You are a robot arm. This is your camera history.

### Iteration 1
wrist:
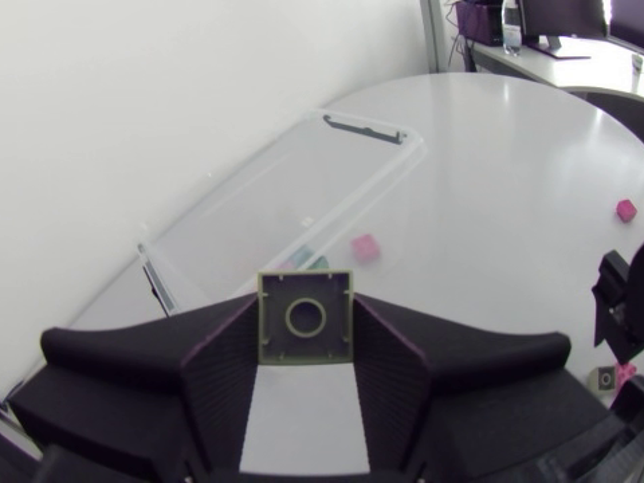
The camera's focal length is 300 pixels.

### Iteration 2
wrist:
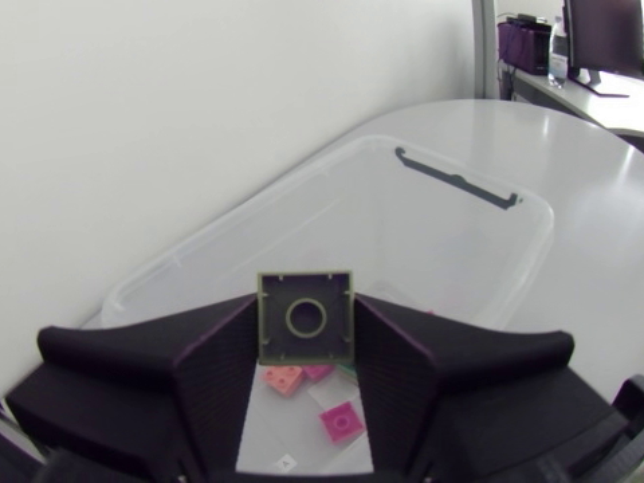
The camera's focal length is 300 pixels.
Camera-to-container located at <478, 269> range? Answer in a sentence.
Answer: The z-distance from the camera to the container located at <478, 269> is 26.9 centimetres.
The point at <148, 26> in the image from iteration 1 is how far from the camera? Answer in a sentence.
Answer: The camera sees the point at <148, 26> in the image from iteration 1 at a depth of 39.8 centimetres.
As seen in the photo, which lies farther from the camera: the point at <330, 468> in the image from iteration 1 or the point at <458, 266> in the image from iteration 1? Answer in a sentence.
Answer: Checking the point at <330, 468> in the image from iteration 1 against the point at <458, 266> in the image from iteration 1, the farther from the camera turns out to be the point at <458, 266> in the image from iteration 1.
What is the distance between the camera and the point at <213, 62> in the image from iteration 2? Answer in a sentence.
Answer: Measured from the camera, the point at <213, 62> in the image from iteration 2 is 39.7 centimetres away.
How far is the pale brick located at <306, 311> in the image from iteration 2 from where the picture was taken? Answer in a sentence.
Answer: The distance between the camera and the pale brick located at <306, 311> in the image from iteration 2 comes out to 9.8 centimetres.
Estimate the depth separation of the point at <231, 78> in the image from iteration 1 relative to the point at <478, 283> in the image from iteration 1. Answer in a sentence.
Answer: The extra depth of the point at <231, 78> in the image from iteration 1 over the point at <478, 283> in the image from iteration 1 is 19.1 centimetres.
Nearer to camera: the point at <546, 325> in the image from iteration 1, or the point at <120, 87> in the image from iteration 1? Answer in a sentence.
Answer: The point at <546, 325> in the image from iteration 1 and the point at <120, 87> in the image from iteration 1 differ in depth, and the closer of them is the point at <546, 325> in the image from iteration 1.
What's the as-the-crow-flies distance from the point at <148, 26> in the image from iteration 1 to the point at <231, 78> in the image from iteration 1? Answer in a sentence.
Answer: From the point at <148, 26> in the image from iteration 1 to the point at <231, 78> in the image from iteration 1 it is 21.6 centimetres.
